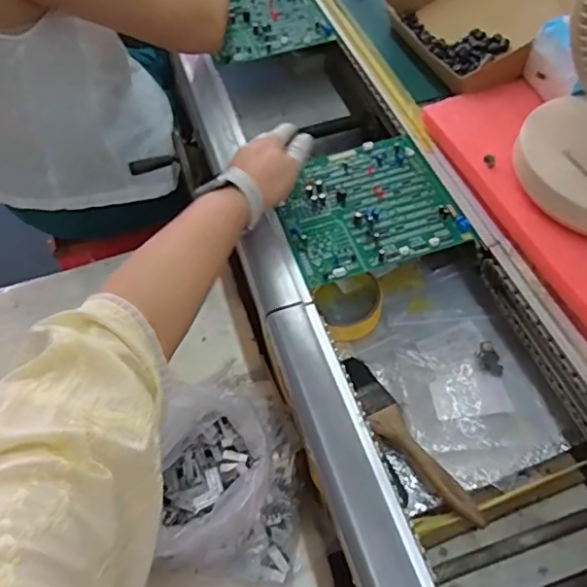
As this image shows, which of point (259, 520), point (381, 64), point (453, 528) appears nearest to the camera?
point (453, 528)

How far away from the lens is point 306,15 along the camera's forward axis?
2.784 ft

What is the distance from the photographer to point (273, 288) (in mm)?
553

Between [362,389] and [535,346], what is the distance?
0.169m

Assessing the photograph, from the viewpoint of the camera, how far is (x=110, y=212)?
2.871ft

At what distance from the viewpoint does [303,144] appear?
58.6cm

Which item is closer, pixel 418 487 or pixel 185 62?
pixel 418 487

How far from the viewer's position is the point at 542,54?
0.625 m

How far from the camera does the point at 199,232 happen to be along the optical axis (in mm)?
486

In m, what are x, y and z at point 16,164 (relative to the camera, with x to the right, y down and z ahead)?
(-0.402, -0.186, 0.811)

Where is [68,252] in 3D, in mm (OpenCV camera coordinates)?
(-389, -71, 968)

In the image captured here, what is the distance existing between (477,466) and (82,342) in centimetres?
37.6

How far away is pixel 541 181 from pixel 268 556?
1.538ft

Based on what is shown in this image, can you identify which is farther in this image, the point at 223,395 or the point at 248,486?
the point at 223,395

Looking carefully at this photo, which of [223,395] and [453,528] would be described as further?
[223,395]

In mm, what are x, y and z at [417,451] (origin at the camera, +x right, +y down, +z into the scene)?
(115, 146, 518)

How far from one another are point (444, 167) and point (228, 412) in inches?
14.40

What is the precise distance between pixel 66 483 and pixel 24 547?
0.133ft

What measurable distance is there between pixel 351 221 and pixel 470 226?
0.410 ft

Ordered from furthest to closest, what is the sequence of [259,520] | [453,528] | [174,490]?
[174,490], [259,520], [453,528]

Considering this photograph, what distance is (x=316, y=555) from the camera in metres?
0.618

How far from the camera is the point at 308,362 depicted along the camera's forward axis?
0.501 metres

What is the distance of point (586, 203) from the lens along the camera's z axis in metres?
0.506
